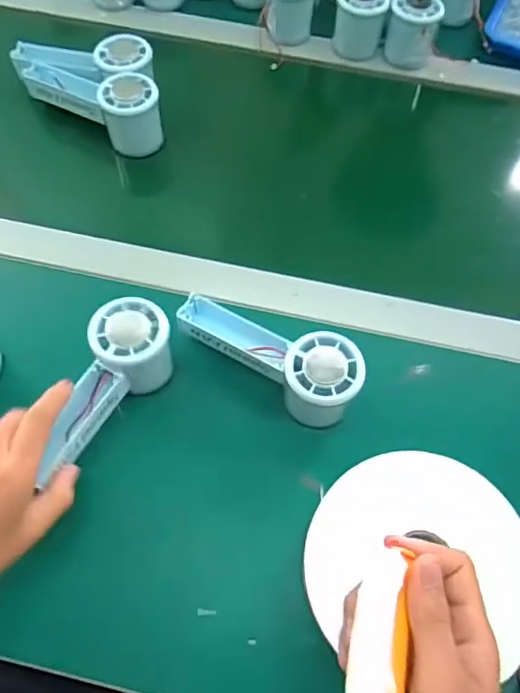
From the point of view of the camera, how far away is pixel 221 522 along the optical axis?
0.427 m

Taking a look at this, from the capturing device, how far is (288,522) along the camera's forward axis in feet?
1.387

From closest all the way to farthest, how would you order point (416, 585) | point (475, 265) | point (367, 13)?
point (416, 585) < point (367, 13) < point (475, 265)

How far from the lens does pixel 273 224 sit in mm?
1222

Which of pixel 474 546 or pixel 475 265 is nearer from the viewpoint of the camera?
pixel 474 546

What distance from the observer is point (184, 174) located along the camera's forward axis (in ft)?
4.006

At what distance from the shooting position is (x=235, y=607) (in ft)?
1.331

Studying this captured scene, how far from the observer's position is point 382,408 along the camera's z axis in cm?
43.9

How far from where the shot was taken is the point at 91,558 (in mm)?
399

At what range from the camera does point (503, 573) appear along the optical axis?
35.8cm

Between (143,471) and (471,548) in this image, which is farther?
(143,471)

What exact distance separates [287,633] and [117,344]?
9.74 inches

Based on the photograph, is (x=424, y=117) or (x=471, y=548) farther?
(x=424, y=117)

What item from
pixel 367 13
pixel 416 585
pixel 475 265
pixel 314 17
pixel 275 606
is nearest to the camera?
pixel 416 585

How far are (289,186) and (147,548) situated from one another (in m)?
0.929

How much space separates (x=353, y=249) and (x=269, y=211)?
0.684ft

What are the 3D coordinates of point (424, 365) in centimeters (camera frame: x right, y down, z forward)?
(13.8, 1.6, 44.9)

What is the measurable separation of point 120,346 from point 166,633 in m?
0.213

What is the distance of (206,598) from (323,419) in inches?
6.46

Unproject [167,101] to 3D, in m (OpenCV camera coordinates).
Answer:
(-0.196, -0.517, 1.147)

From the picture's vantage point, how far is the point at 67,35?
29.02 inches

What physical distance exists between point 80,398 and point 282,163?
2.938ft

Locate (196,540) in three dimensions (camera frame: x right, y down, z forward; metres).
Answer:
(-0.050, 0.153, 0.422)
